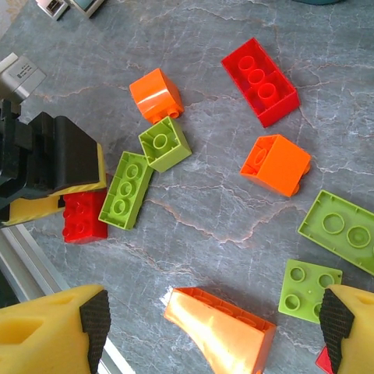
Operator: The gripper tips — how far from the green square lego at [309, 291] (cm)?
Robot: 10.0cm.
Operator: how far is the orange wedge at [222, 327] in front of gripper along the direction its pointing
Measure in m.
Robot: 0.053m.
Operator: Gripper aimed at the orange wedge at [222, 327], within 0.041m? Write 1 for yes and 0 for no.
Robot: 0
